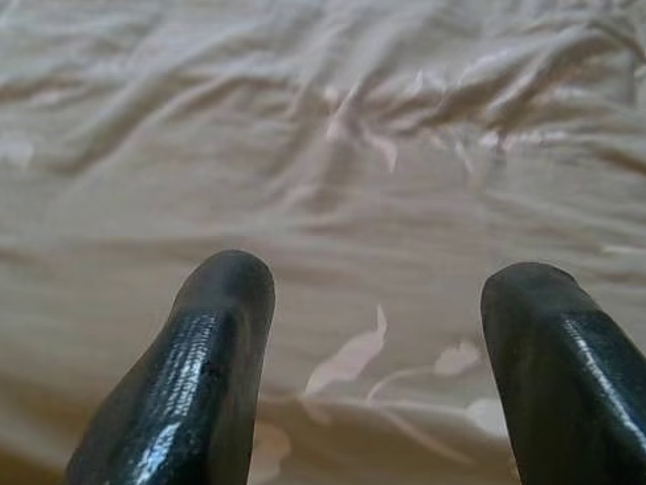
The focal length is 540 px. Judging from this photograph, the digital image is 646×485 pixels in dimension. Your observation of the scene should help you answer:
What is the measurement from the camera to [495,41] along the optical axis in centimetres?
45.8

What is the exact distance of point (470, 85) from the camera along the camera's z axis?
426mm

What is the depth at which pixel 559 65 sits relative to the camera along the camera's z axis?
440 mm

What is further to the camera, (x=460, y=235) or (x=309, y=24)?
(x=309, y=24)

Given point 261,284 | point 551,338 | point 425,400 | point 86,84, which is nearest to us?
point 551,338

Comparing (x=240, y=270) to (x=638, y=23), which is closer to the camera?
(x=240, y=270)

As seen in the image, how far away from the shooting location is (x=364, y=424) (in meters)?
0.301

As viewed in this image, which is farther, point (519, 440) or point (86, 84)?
point (86, 84)

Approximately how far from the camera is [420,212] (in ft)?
1.218

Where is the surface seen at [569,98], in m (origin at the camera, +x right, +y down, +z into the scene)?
(0.199, -0.116, 0.424)

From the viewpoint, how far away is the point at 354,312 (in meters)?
0.333

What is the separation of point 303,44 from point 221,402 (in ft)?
1.439

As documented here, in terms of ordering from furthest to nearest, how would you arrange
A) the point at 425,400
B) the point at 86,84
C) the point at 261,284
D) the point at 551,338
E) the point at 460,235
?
the point at 86,84, the point at 460,235, the point at 425,400, the point at 261,284, the point at 551,338

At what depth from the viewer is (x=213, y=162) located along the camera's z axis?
1.303ft

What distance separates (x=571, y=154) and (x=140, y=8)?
39.1 centimetres

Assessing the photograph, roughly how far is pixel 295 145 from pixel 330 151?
1.05 inches

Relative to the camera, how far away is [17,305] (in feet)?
1.120

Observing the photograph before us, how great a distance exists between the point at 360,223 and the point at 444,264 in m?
0.063

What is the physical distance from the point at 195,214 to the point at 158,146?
70 mm

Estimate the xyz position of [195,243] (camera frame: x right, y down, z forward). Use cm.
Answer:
(-8.7, 0.1, 36.2)

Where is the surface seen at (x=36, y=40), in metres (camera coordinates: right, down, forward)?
(-0.247, -0.174, 0.466)

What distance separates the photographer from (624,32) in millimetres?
466

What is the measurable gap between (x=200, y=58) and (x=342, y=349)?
0.916 ft
